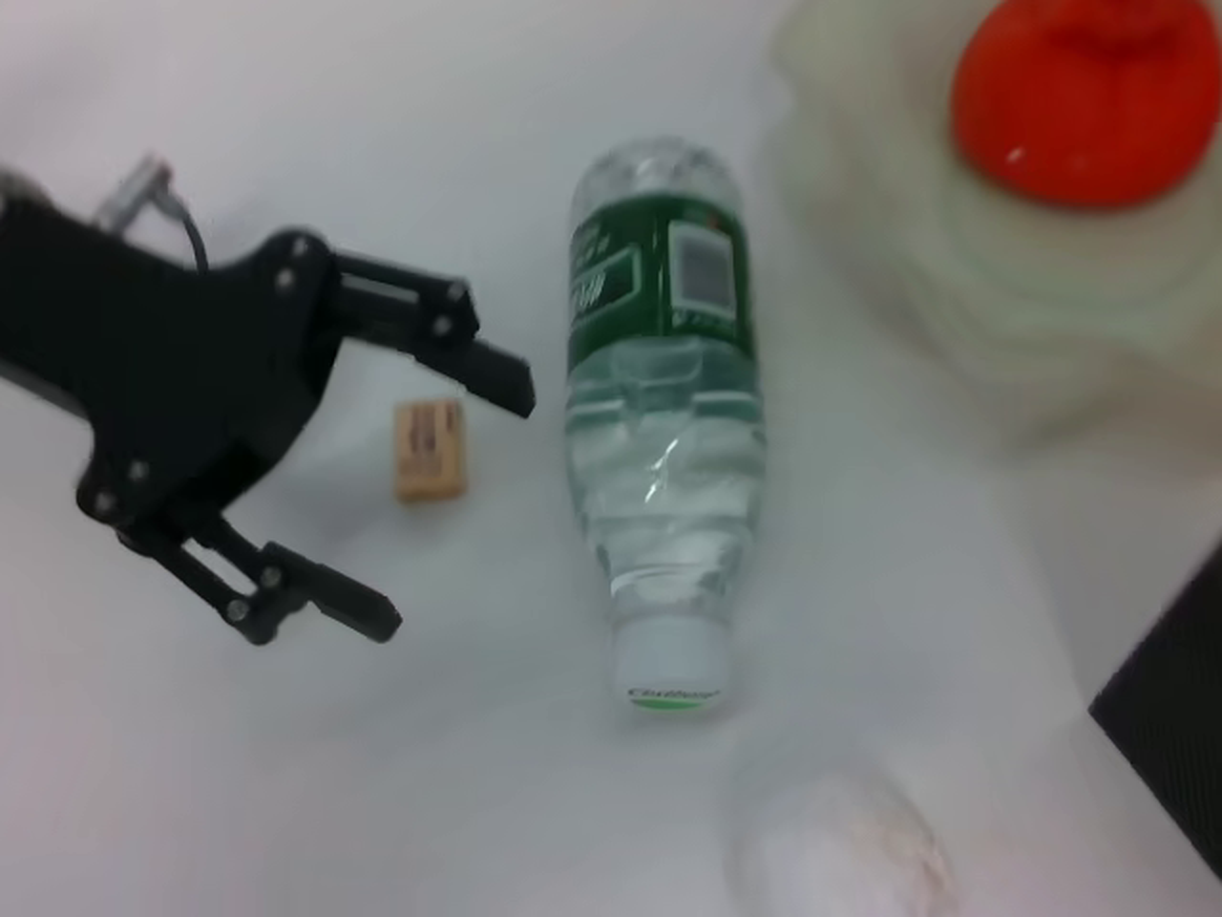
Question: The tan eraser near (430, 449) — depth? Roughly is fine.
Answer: approximately 38 cm

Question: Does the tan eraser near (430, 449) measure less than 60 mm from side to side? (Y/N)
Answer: Y

